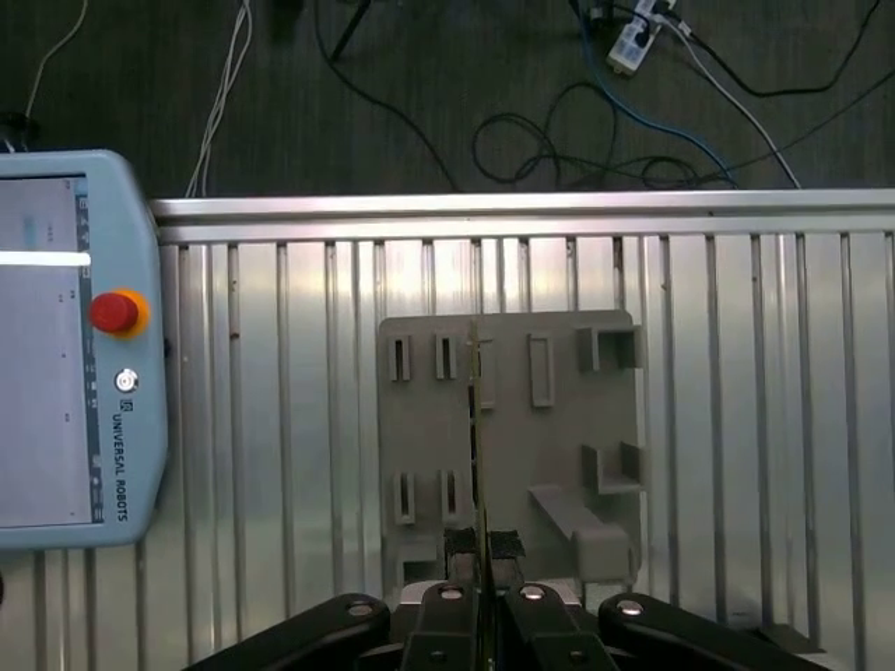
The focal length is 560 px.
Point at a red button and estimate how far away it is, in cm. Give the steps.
Position in the image: (113, 311)
Endpoints: (113, 292), (113, 333)
Size in pixels = 333 - 292 = 41 px
Real size ≈ 2.9 cm
Distance from the camera = focal length * real size / size in pixels = 560 * 2.9 / 41 = 39.6 cm
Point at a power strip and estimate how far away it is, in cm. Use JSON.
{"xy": [625, 56], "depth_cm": 129.4}
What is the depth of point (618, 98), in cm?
131.3
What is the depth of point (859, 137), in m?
1.33
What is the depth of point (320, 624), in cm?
9.7
